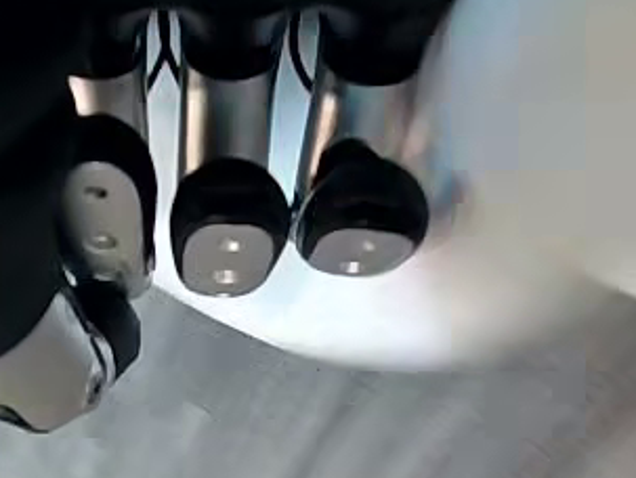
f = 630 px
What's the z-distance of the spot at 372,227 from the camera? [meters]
I'd estimate 0.097 meters.
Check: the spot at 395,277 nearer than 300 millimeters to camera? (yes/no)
Yes
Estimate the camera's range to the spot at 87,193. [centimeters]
It's 9.4 centimeters away.
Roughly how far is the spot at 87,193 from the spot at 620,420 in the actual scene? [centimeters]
It comes to 73.5 centimeters.
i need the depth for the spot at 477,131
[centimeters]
Approximately 12.7 centimeters.
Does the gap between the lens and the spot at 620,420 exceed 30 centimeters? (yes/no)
Yes
